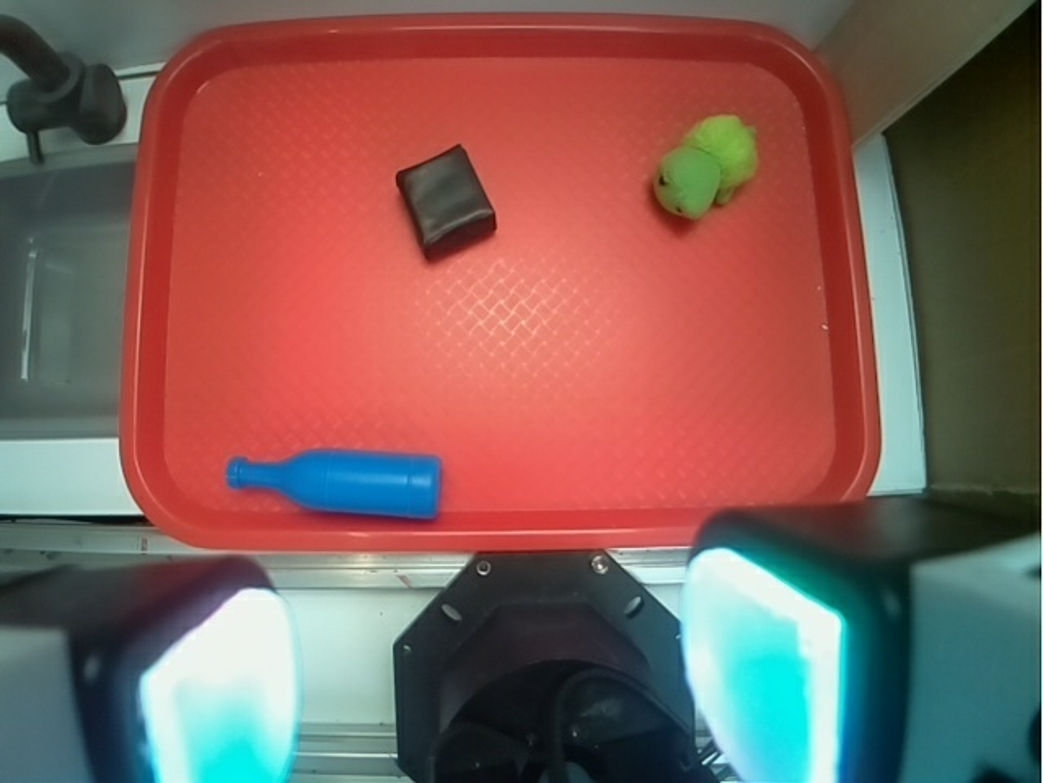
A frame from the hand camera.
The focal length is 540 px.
Query: A curtain drawn sideways across the camera's view hides the green animal sooner than the black block at <447, 199>. Was it drawn from the right or left?
Result: Right
Query: Does a push to the left in the image carry the black block at <447, 199> toward or away from the green animal?
Result: Away from
